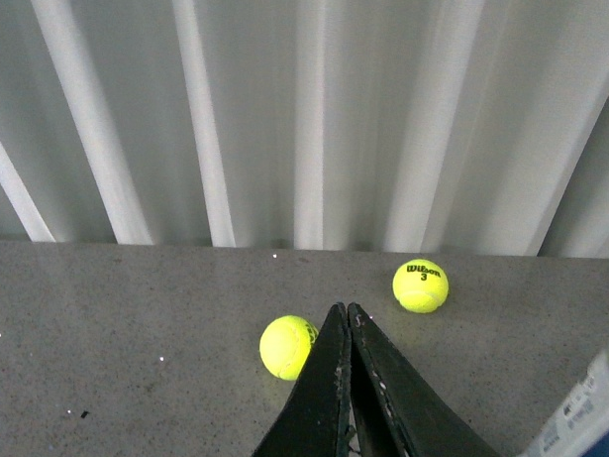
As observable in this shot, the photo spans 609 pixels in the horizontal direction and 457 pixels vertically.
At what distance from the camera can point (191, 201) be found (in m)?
0.610

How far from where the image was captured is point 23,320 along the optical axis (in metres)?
0.488

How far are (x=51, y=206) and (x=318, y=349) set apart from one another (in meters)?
0.651

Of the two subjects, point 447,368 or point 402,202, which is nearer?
point 447,368

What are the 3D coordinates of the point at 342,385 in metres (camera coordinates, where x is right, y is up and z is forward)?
(0.007, -0.028, 0.071)

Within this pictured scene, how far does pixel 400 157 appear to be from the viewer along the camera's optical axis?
0.546m

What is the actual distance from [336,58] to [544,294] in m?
0.436

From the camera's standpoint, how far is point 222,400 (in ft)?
1.327

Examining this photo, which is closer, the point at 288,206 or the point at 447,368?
the point at 447,368

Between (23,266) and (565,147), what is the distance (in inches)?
30.45

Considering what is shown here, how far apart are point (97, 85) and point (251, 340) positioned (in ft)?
1.186

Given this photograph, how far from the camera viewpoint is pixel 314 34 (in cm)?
44.3

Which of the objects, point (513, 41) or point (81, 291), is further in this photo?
point (81, 291)

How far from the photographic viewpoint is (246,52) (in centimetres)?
47.0

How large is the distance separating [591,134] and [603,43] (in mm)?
128

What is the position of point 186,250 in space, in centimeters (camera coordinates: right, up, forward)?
(-18.6, -3.4, 62.3)

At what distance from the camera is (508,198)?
575mm

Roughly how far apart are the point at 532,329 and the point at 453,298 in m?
0.103

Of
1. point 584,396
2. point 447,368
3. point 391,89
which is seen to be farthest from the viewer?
point 391,89

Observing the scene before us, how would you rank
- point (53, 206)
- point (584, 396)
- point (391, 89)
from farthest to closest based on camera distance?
point (53, 206) → point (391, 89) → point (584, 396)

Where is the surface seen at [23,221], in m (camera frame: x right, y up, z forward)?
(-0.444, 0.011, 0.615)

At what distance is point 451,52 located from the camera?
45.4 cm

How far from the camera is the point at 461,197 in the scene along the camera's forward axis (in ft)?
1.915
